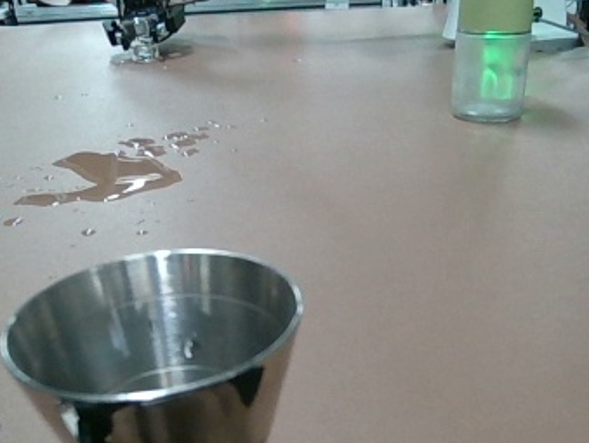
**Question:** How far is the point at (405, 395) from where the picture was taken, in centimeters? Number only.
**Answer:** 27

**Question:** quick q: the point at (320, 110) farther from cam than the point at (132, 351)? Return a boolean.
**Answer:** True

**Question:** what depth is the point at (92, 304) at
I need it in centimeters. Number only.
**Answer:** 13

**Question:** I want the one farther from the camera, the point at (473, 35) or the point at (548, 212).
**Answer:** point at (473, 35)

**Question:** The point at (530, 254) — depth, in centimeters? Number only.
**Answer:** 40

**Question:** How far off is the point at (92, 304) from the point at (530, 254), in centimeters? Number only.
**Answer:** 32

